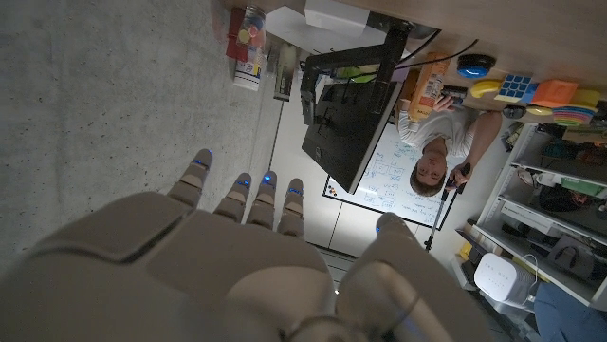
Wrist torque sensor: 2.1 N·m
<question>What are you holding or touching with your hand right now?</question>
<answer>Nothing, as far as I can see.</answer>
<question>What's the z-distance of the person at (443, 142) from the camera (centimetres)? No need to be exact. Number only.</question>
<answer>126</answer>
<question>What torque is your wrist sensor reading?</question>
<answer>2.1 N·m</answer>
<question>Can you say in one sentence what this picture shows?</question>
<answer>An upside-down view of a workspace shows a robot hand in front, with a person, a dark monitor and a whiteboard behind it.</answer>
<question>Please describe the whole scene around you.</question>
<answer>My hand, with small blue lights on its fingertips, is stretched out beside a plain grey surface, and the view appears upside down. A person in a light top is near a dark monitor on an arm, with a whiteboard covered in writing behind them. Colourful objects sit on the table, and shelves filled with assorted items stand to one side.</answer>
